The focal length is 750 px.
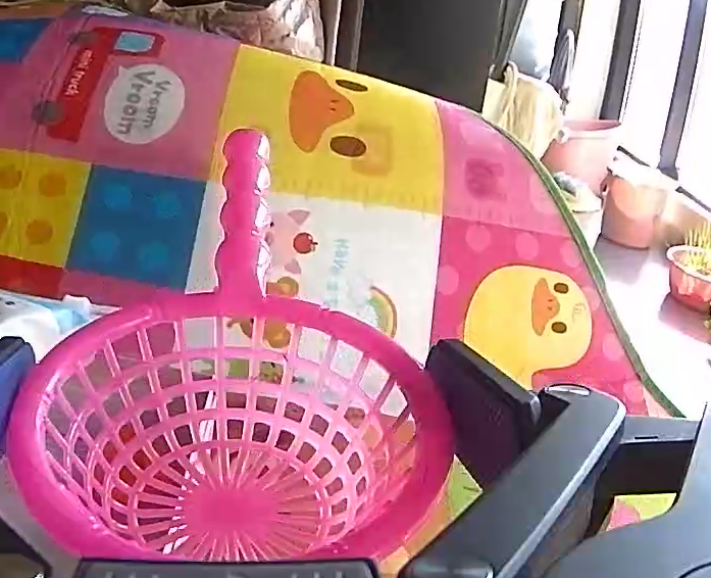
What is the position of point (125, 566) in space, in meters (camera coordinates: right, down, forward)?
(-0.018, 0.024, 0.060)

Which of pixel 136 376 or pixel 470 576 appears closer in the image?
pixel 470 576

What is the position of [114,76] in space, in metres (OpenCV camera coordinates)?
(-0.222, -0.196, 0.661)

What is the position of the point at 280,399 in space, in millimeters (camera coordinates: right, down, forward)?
(-13, 20, 133)

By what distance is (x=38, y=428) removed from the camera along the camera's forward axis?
108mm

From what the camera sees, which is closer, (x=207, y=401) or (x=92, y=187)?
(x=207, y=401)

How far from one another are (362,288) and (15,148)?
32.8 centimetres

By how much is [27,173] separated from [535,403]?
1.984ft

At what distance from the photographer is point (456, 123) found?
2.360 ft

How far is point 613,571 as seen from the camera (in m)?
0.06

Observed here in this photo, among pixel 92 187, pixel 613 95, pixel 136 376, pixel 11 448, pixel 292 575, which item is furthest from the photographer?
pixel 613 95

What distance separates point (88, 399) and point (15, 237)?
0.53 meters

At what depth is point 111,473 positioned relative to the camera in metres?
0.12

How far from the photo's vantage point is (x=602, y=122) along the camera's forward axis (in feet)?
12.56

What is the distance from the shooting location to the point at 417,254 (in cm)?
64.8

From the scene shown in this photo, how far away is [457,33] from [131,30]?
59.0 centimetres

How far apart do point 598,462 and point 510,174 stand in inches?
24.78

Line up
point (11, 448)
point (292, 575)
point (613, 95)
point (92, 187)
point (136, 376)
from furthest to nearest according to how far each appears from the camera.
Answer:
point (613, 95) → point (92, 187) → point (136, 376) → point (11, 448) → point (292, 575)

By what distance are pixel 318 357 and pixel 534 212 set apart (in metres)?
0.57

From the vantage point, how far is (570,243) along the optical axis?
68.1cm

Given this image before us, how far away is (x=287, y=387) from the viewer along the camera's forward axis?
0.13m

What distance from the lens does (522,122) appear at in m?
1.59

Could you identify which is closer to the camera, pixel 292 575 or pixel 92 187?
pixel 292 575
